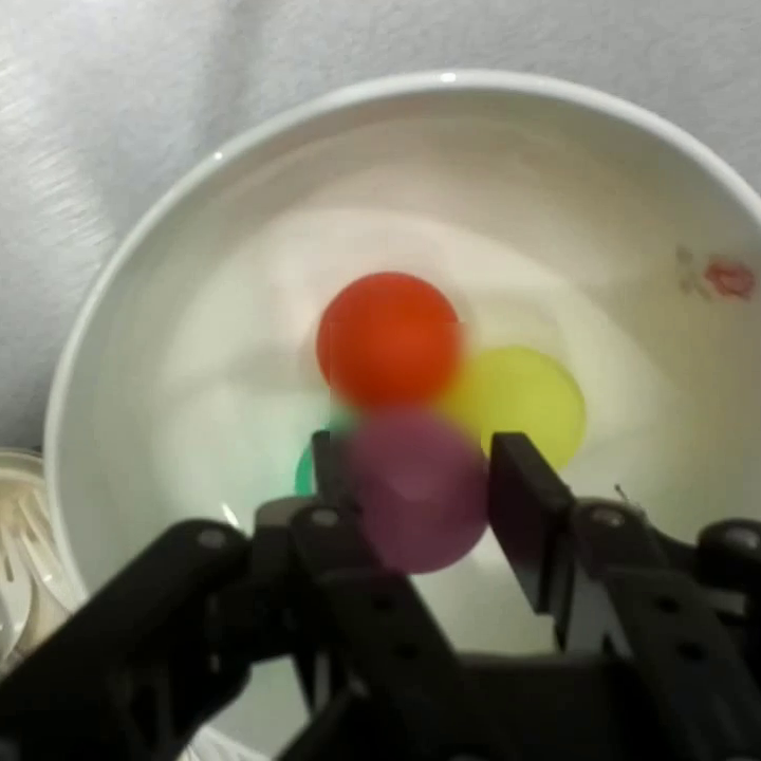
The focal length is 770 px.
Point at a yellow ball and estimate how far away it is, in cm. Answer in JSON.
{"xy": [539, 406], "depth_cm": 21.6}
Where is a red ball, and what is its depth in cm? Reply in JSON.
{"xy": [389, 333], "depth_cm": 21.5}
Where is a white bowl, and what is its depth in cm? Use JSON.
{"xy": [712, 401], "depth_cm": 19.8}
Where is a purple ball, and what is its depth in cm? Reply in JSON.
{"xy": [423, 506], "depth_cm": 17.3}
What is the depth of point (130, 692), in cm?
9.2
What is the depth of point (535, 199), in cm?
19.7
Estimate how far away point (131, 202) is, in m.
0.231
